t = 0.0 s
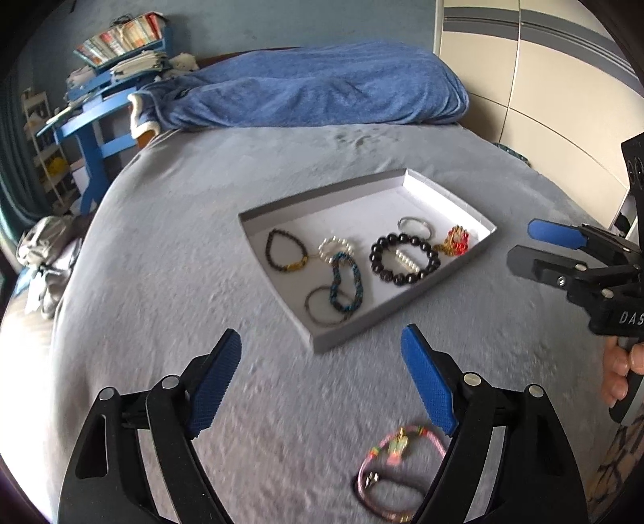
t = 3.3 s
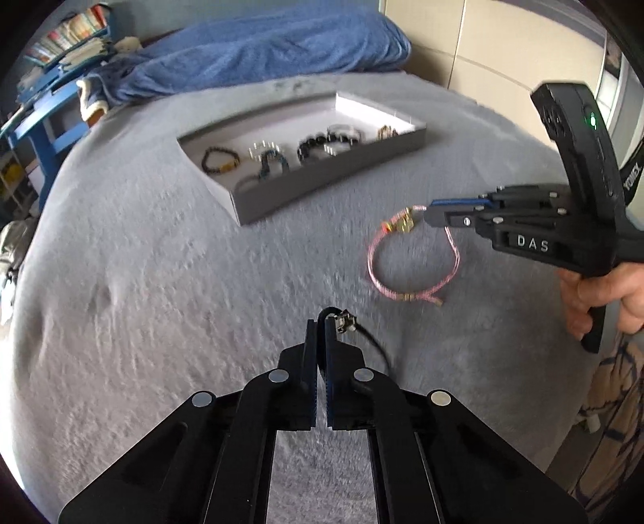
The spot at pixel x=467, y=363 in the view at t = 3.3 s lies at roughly 5.1 inches from the camera.
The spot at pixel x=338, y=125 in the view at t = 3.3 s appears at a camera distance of 13.3 inches.
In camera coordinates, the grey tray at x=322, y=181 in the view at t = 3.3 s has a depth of 8.9 inches.
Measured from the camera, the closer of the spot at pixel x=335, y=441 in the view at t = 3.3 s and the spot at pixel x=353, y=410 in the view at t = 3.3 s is the spot at pixel x=353, y=410 in the view at t = 3.3 s.
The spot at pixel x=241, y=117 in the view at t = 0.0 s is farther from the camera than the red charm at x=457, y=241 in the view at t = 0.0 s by 17.7 inches.
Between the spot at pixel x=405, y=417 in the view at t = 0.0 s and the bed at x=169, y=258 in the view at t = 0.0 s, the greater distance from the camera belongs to the bed at x=169, y=258 in the view at t = 0.0 s.
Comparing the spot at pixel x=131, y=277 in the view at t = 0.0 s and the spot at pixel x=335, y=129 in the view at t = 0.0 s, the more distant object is the spot at pixel x=335, y=129 in the view at t = 0.0 s.
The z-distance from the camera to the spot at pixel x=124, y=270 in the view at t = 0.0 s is 9.9 inches.
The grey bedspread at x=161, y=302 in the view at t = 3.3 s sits 6.0 inches from the camera.
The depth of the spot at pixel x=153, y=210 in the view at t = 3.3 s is 8.4 inches.
